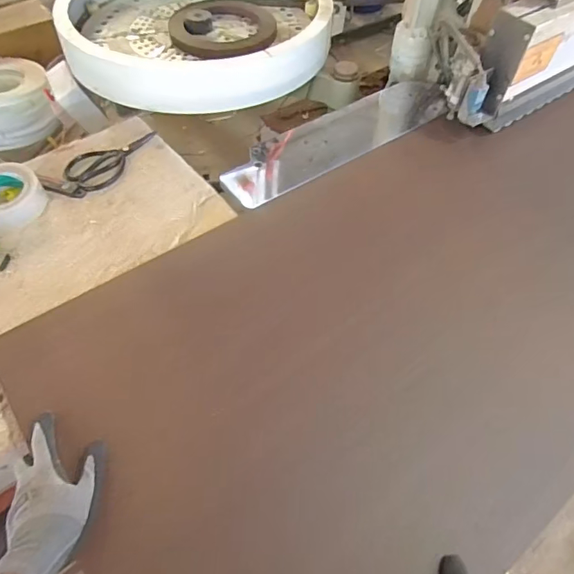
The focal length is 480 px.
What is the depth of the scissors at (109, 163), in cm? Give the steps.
Opposite edges: (67, 163), (155, 136)
Actual span across the line of sight ≈ 17.5 cm
Span in pixels = √((155 − 67)² + (163 − 136)²) = 92 px
Distance from the camera = focal length × actual span / span in pixels = 480 × 17.5 / 92 = 91.3 cm
